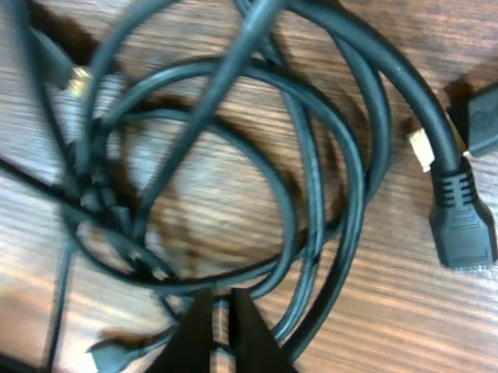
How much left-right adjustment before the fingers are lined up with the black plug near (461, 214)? right 6.3 cm
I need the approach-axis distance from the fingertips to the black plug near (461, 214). 1.0 cm
